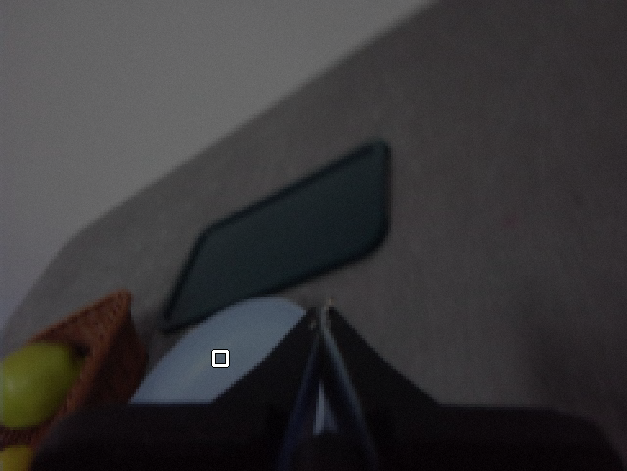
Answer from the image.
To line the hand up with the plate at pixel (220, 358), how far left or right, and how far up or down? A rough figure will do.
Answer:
left by 8 centimeters, down by 15 centimeters
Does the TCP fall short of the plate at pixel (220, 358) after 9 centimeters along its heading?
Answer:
yes
